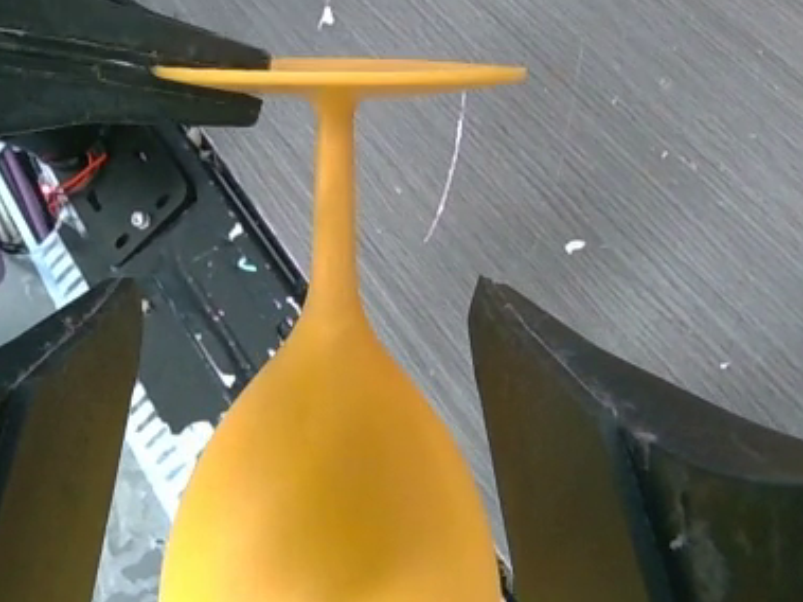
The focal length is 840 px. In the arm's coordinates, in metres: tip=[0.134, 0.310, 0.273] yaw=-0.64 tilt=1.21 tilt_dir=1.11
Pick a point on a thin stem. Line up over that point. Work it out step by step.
Thin stem: pixel (333, 291)
Spot straight below the gripper: (357, 315)
Gap right in the image: about -0.004 m
Gap up in the image: about 0.006 m
Image right, in the arm's axes = (cos(yaw), sin(yaw)) = (cos(-0.64), sin(-0.64)) = (0.802, -0.597)
Image up, in the arm's axes = (-sin(yaw), cos(yaw)) = (0.597, 0.802)
Move = gap right * image right + gap up * image up = -0.004 * (0.802, -0.597) + 0.006 * (0.597, 0.802) = (0.000, 0.007) m
Target = tip + move = (0.134, 0.310) + (0.000, 0.007) = (0.134, 0.317) m
Distance to move = sqrt(0.000^2 + 0.007^2) = 0.007 m
Lined up before the move (within 0.02 m)? 0.007 < 0.02, so yes
